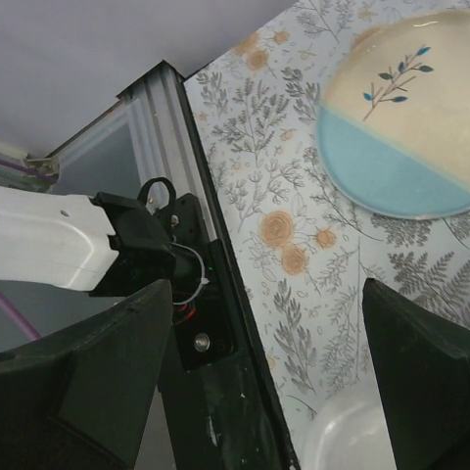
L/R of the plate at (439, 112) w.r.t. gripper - Right.
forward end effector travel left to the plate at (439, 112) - 24.1 centimetres.
